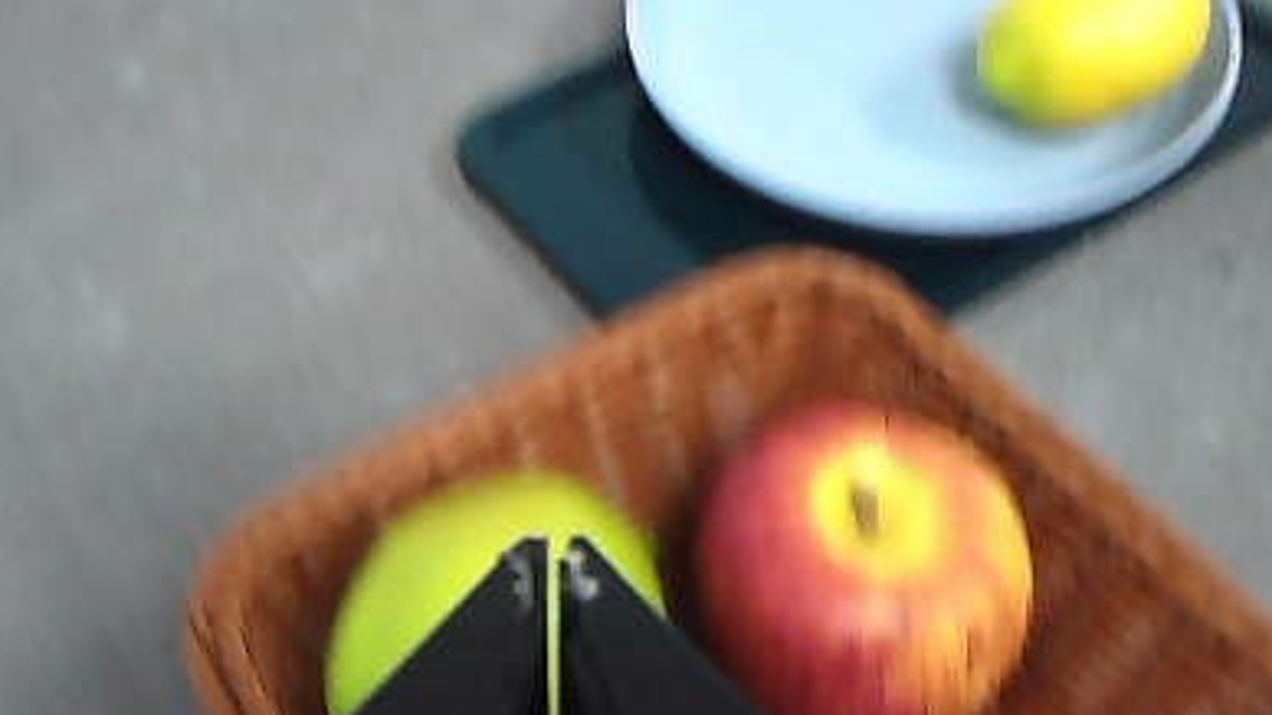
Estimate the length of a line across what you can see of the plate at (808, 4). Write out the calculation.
Physical size ≈ 20.0 cm
Edges: (627, 32), (1240, 32)
Apparent size = 1240 - 627 = 613 px
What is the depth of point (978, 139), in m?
0.494
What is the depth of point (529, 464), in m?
0.370
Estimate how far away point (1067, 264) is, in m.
0.464
